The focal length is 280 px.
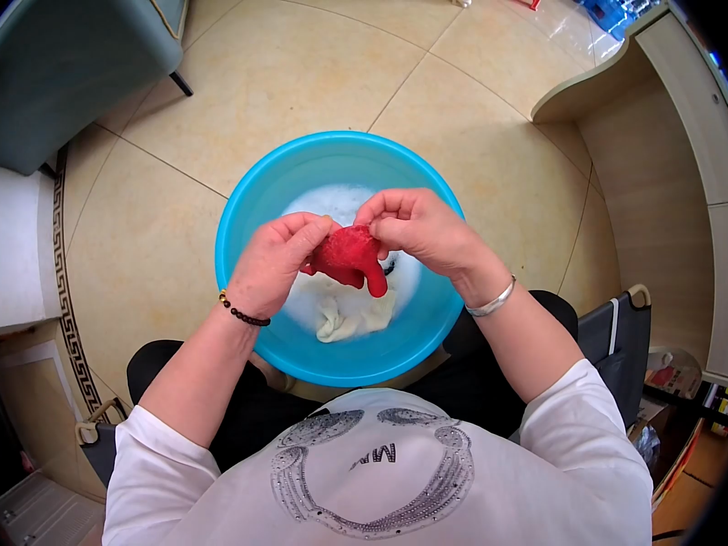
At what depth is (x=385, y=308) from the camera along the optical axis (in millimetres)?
486

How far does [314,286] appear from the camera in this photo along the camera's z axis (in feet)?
1.608

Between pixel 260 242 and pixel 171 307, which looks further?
pixel 171 307

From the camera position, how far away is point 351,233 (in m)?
0.260

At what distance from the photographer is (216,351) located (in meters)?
0.219

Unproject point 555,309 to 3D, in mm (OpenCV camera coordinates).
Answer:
(277, 51, 332)

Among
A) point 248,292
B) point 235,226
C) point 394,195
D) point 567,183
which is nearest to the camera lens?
point 248,292

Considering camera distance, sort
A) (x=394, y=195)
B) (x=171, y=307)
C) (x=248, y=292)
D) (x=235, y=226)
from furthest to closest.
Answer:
(x=171, y=307) > (x=235, y=226) > (x=394, y=195) > (x=248, y=292)

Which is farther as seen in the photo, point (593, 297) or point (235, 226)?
point (593, 297)

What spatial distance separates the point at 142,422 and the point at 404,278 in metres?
0.446

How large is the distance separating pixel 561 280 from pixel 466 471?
882 mm

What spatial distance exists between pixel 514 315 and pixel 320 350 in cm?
30.2

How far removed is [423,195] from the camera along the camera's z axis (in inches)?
9.78

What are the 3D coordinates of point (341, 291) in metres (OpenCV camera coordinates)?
(-0.040, 0.033, 0.489)

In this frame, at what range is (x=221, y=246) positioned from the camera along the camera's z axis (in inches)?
13.89

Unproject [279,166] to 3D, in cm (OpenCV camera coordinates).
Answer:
(-12.2, -15.6, 37.8)

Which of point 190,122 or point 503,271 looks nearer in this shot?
point 503,271

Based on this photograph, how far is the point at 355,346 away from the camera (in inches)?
17.78

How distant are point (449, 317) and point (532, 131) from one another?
847mm

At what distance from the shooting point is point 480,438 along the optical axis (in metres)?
0.212

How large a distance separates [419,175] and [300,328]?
0.310 meters

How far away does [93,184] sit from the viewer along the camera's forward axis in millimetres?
617

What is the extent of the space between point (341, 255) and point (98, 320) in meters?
0.923
